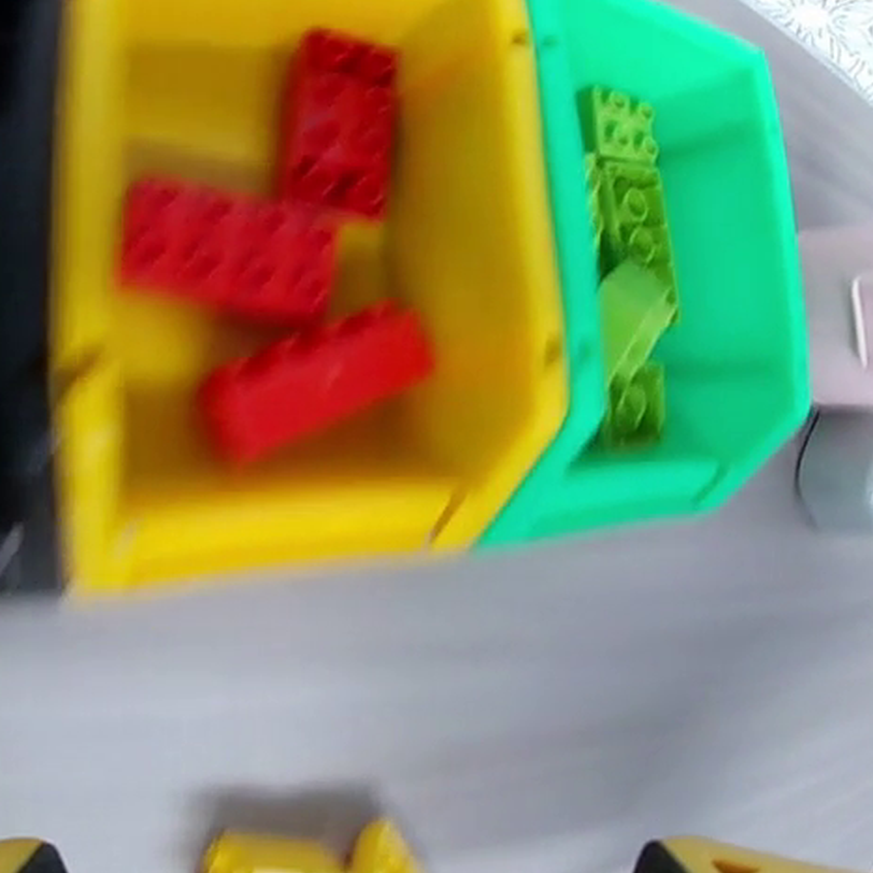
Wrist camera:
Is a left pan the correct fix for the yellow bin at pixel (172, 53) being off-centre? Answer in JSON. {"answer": "yes"}
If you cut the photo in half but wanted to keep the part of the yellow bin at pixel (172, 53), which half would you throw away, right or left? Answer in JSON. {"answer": "right"}
